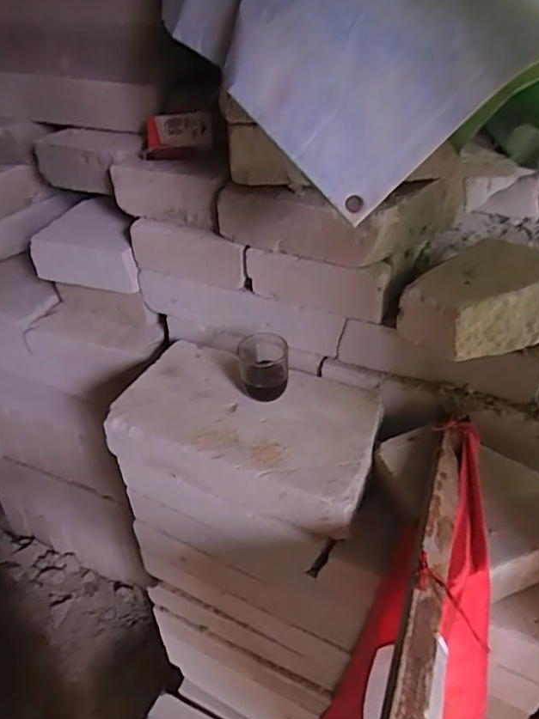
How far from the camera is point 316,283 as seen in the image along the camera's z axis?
0.716m

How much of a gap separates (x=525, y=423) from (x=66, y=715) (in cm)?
126.7

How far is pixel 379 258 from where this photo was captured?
0.672 metres

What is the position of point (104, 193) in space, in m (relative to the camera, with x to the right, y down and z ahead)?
(-0.267, -0.268, 0.896)

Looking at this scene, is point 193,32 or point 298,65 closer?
point 298,65

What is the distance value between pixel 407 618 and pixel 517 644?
0.184 m

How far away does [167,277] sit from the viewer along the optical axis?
84.3 cm

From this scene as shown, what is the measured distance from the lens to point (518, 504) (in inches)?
23.18

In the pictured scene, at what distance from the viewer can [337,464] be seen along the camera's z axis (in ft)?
2.144

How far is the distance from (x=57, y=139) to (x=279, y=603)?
79.2 centimetres

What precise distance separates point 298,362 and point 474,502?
0.304 meters

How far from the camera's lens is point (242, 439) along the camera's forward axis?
0.692m

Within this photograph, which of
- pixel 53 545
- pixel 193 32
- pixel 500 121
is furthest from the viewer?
pixel 53 545

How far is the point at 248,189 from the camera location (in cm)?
68.6

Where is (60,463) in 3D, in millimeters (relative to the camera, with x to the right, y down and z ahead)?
(-502, 250, 1324)

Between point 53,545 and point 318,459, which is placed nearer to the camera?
point 318,459

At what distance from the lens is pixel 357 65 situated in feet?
1.566

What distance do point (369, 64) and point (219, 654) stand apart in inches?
36.41

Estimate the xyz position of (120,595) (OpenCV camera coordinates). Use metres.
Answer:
(-0.407, 0.648, 1.506)

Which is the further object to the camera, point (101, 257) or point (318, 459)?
point (101, 257)

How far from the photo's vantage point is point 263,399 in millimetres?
737

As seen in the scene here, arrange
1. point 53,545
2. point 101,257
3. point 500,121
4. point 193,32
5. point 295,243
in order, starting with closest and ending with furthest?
point 500,121 → point 193,32 → point 295,243 → point 101,257 → point 53,545

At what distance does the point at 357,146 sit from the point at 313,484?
1.177ft
